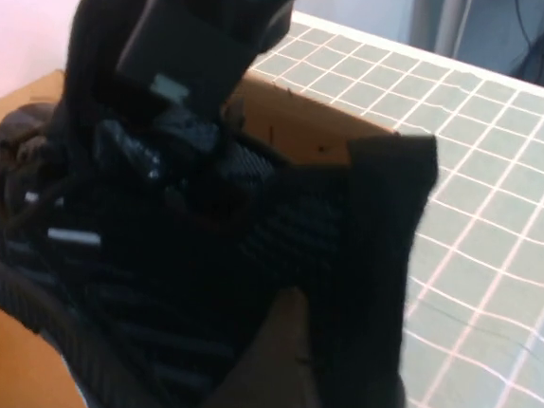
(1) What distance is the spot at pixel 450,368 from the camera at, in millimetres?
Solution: 383 mm from the camera.
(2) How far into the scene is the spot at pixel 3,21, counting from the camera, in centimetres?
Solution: The spot at pixel 3,21 sits about 52.7 cm away.
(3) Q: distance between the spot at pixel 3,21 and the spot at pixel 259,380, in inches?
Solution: Just about 21.6 in.
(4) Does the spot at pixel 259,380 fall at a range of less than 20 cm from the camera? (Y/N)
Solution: Y
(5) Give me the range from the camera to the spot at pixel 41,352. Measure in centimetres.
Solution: Looks like 39.3 cm.
